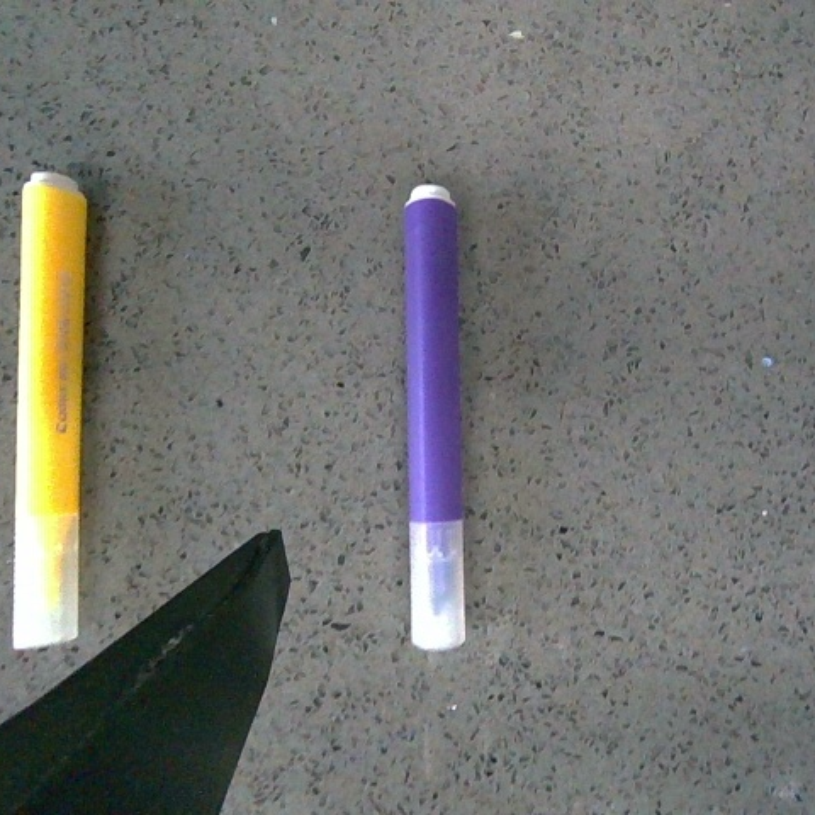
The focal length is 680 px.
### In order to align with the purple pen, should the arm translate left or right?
left

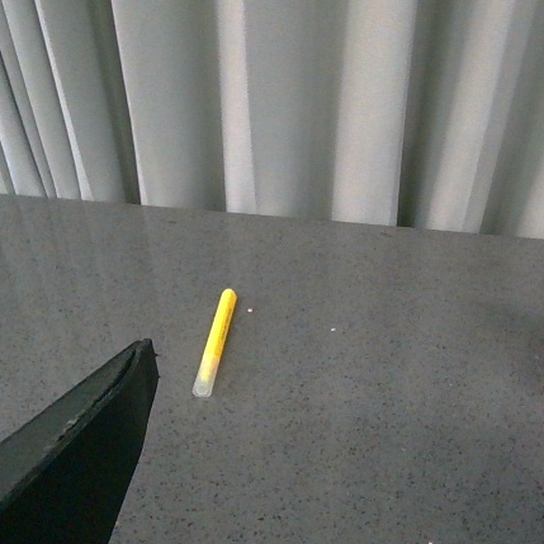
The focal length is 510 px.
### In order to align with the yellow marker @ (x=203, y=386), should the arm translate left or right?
left

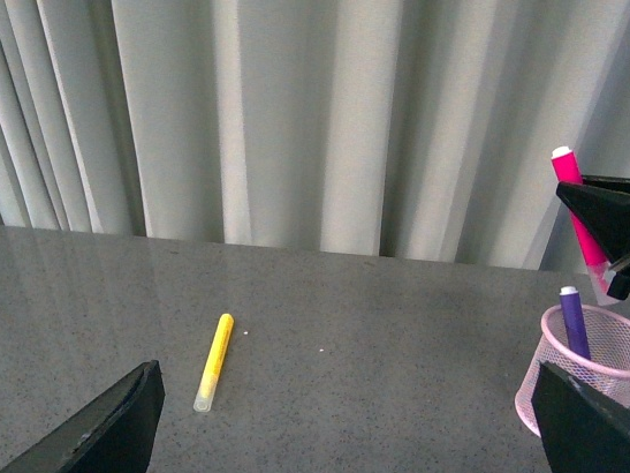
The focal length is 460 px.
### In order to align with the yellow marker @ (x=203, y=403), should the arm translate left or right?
left

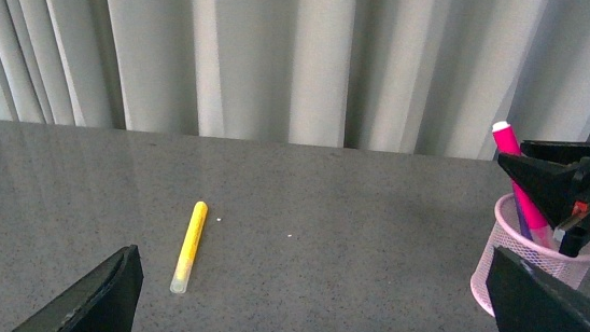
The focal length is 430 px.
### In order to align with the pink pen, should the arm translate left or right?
right

